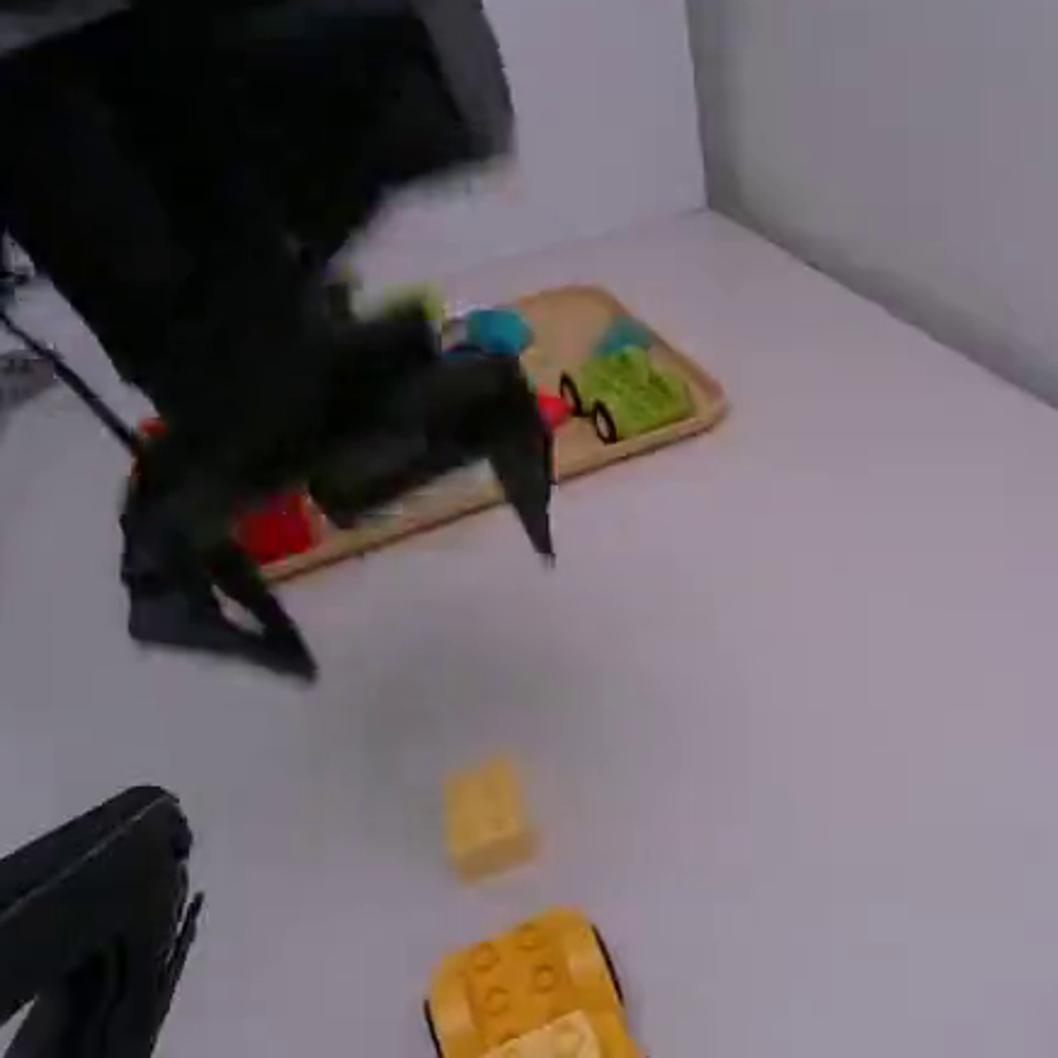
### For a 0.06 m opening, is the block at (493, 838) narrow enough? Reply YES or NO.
YES

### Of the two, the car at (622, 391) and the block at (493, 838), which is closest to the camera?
the block

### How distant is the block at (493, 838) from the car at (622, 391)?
approx. 0.327 m

